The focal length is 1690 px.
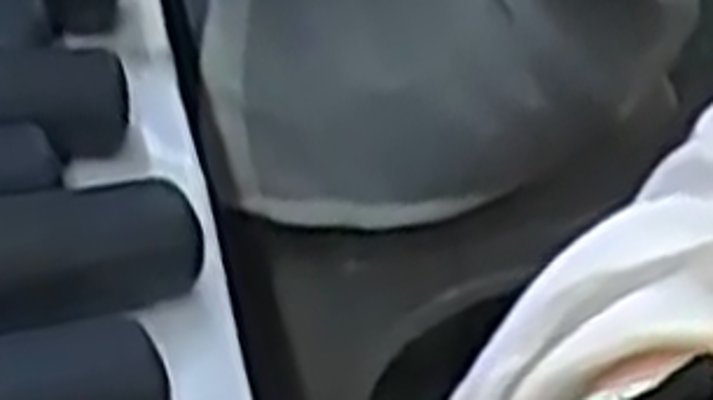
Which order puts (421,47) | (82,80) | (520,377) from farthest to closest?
(421,47)
(82,80)
(520,377)

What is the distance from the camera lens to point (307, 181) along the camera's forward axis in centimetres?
87.9

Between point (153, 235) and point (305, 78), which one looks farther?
point (305, 78)

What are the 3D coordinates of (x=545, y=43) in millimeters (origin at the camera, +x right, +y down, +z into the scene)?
(92, -76, 840)

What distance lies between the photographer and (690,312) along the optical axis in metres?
0.33

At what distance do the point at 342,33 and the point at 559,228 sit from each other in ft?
0.78

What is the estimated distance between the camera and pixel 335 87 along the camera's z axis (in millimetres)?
827

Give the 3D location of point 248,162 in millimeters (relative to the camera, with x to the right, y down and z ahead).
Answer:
(-55, -19, 868)

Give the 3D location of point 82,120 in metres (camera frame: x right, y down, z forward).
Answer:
(-0.088, -0.026, 0.542)

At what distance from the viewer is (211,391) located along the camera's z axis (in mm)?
475

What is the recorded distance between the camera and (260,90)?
0.82 meters

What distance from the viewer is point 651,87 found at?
89.4cm

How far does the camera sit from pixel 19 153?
0.51 m

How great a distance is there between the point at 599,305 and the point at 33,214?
207 mm

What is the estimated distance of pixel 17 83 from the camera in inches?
21.21

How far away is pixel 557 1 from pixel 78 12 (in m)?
0.30

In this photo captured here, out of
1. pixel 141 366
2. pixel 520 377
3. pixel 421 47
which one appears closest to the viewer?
pixel 520 377

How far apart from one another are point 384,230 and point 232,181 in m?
0.09

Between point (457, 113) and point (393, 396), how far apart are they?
24.6 cm

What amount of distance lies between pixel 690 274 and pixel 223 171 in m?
0.58

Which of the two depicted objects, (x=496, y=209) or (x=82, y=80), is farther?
(x=496, y=209)

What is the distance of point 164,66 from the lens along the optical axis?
1.989 feet
